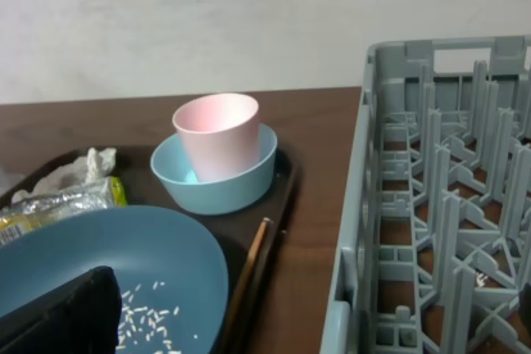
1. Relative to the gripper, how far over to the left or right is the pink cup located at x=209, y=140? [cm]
It comes to 8.8 cm left.
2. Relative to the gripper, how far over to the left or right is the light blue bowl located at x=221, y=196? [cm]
It comes to 8.3 cm left.
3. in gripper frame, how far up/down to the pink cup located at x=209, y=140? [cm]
Move the gripper 6.4 cm down.
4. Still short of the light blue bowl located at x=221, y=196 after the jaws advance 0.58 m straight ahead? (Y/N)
N.
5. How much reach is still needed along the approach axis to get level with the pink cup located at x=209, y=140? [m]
It's 0.241 m.
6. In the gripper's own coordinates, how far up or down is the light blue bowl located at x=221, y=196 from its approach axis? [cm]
Shift 11.6 cm down.
